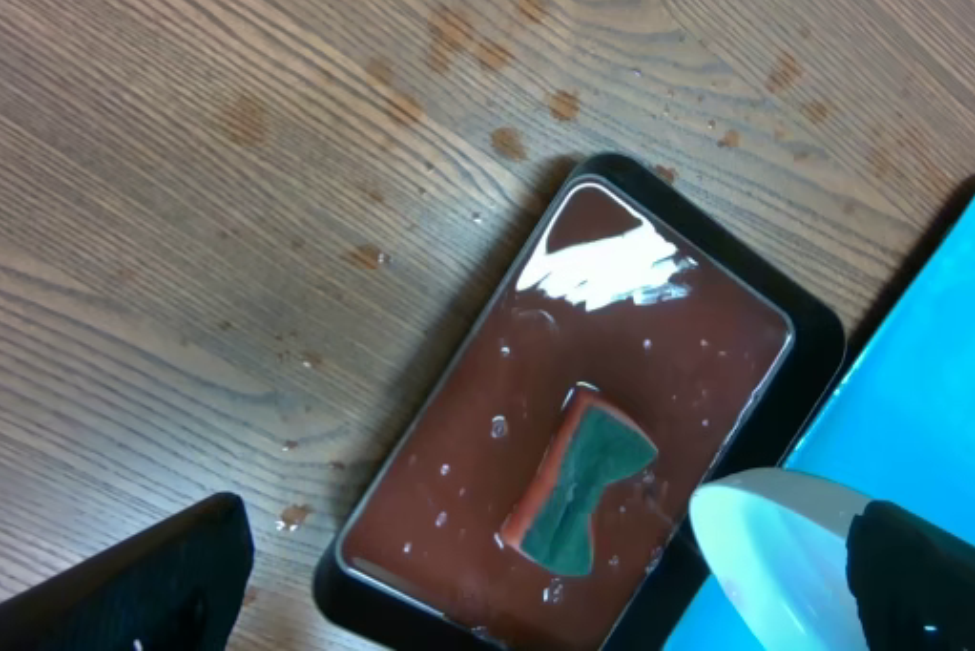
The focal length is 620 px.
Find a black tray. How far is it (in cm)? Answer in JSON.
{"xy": [361, 606], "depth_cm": 32.3}
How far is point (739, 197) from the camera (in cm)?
36.4
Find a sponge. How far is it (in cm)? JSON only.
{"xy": [601, 449], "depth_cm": 34.6}
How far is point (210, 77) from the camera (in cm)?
29.4
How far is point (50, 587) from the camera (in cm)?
6.4
